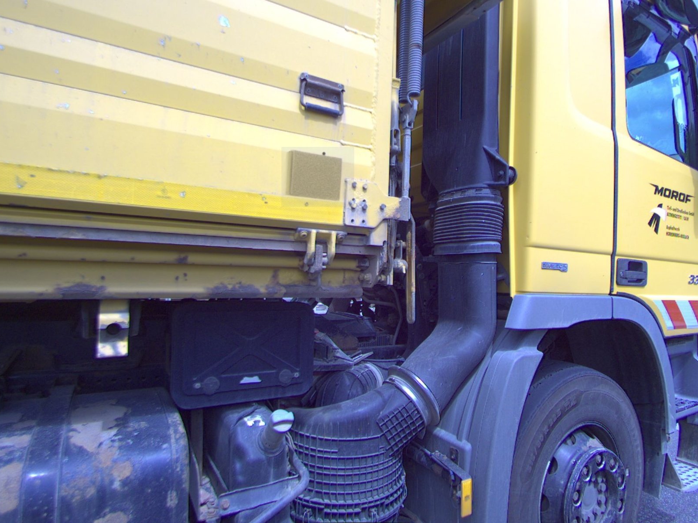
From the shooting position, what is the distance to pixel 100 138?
1192 millimetres

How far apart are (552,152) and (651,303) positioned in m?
1.00

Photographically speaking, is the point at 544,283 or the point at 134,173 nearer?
the point at 134,173

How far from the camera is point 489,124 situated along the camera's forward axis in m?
1.67

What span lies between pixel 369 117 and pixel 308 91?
7.8 inches

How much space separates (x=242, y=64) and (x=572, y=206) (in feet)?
3.94

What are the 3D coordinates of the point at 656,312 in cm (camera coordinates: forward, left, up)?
(214, -157, -25)

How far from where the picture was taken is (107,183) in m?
1.20

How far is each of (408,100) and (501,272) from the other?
2.74 feet

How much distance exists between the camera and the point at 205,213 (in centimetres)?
134

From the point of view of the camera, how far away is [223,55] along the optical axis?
107cm

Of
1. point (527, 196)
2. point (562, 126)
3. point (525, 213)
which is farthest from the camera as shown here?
point (525, 213)

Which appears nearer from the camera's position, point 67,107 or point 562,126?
point 67,107

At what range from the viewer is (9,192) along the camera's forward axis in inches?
42.3

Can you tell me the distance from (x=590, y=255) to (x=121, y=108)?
1.70 m

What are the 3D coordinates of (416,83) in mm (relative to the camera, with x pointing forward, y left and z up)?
(1147, -182, 458)

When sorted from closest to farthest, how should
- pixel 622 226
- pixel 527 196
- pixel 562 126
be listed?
pixel 527 196 → pixel 562 126 → pixel 622 226

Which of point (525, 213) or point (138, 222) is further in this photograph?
point (525, 213)

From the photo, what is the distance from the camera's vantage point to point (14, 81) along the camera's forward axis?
106 cm

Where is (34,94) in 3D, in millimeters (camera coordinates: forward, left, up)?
(1087, 774, 396)

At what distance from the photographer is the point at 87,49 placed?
112 centimetres

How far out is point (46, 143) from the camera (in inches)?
43.7

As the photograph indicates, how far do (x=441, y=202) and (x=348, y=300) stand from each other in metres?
1.69
